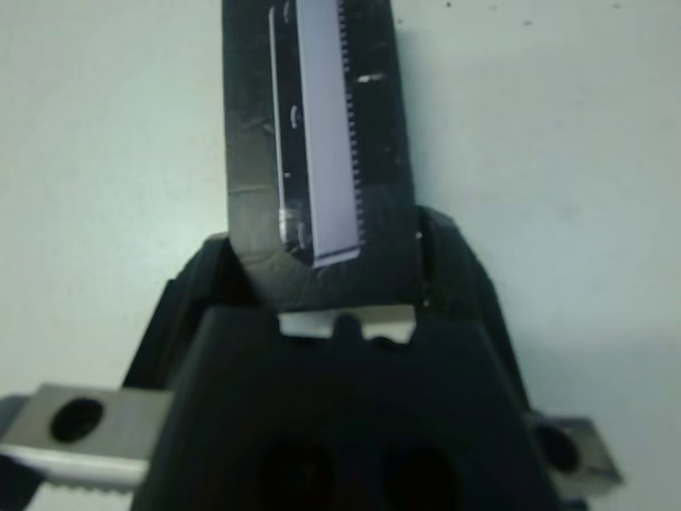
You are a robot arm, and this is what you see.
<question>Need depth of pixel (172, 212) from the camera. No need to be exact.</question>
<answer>Around 0.13 meters.</answer>
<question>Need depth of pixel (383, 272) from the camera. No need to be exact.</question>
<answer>Around 0.09 meters.</answer>
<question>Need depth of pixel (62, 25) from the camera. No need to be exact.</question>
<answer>Around 0.16 meters.</answer>
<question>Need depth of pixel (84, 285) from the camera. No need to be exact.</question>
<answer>Around 0.14 meters.</answer>
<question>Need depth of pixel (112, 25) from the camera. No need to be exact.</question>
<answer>Around 0.16 meters.</answer>
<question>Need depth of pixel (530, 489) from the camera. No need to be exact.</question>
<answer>Around 0.04 meters.</answer>
